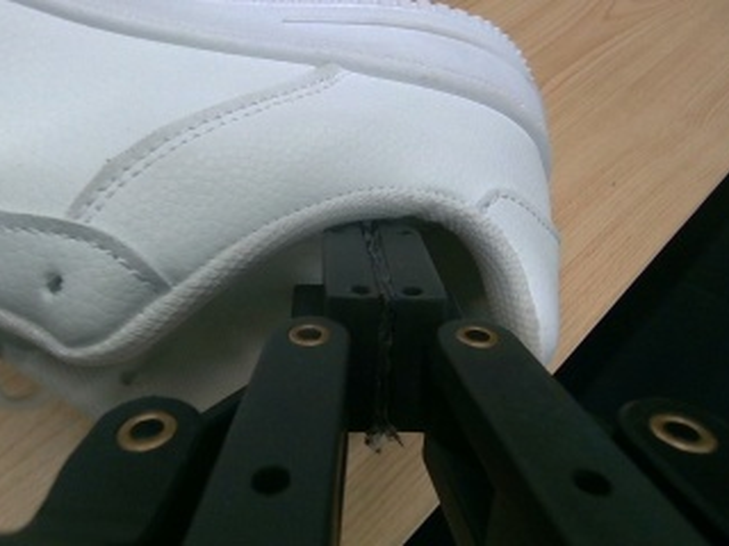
Q: Who's farther from the camera here, pixel (661, 142) or pixel (404, 319)?
A: pixel (661, 142)
Q: From pixel (347, 315), how far is pixel (78, 117)?
A: approximately 2.6 inches
Q: Pixel (304, 381) nearer to the lens than pixel (490, 112)? Return a boolean.
A: true
Q: From where this photo was taken, how far away is pixel (78, 117)?
A: approximately 3.6 inches
Q: Measure how far pixel (404, 319) and pixel (490, 112) are from each other.
A: approximately 2.6 inches
Q: Can you tell how far pixel (347, 315) is from the camera?
A: approximately 3.3 inches
Q: Does pixel (276, 133) lie beyond 8 inches of the camera? Return a boolean.
A: false
